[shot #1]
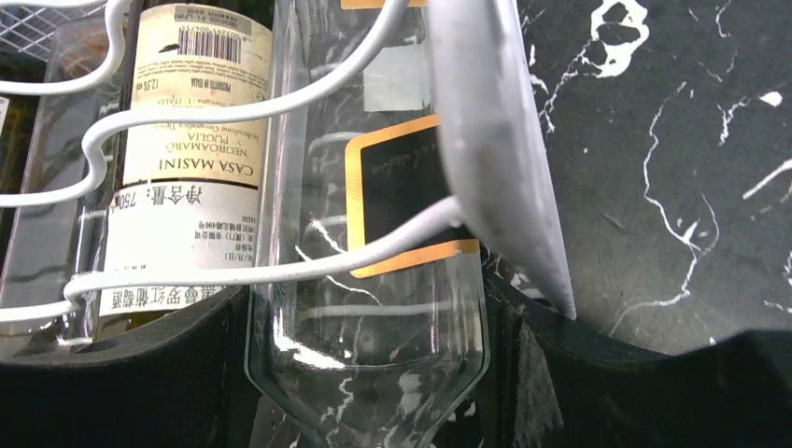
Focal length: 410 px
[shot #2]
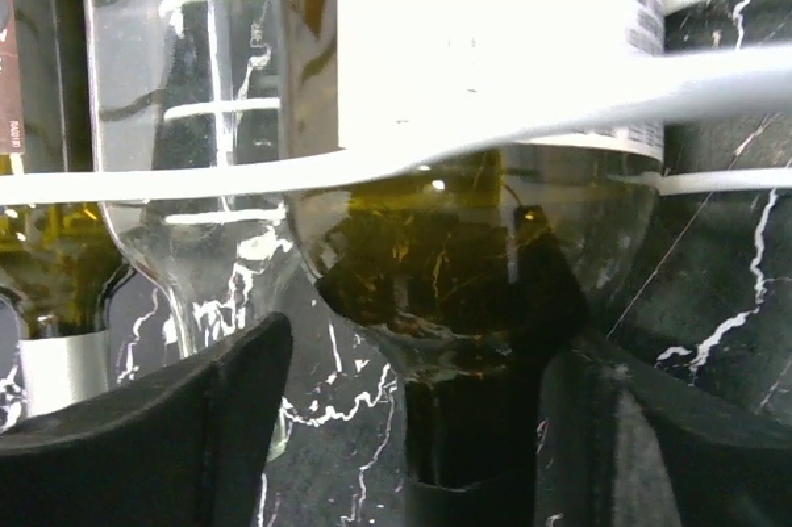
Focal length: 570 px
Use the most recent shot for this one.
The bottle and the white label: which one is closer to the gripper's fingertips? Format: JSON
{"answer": "bottle"}
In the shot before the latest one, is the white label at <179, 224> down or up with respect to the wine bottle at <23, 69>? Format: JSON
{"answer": "down"}
